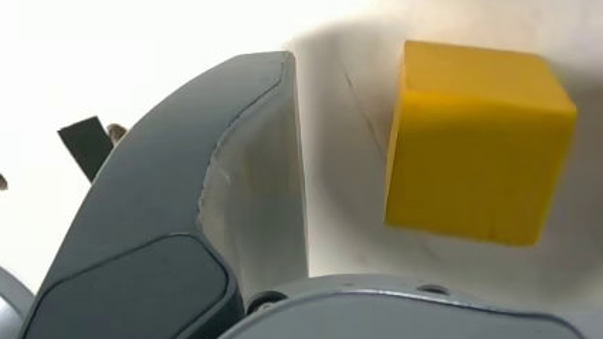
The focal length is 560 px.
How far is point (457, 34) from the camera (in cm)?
16.4
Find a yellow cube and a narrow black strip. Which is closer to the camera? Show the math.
Yellow cube: at (485, 118), depth ≈ 13.1 cm
Narrow black strip: at (85, 136), depth ≈ 20.8 cm
Compare the depths: 13.1 < 20.8
Closer to the camera: yellow cube
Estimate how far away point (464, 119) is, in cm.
13.2
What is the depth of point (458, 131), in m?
0.134
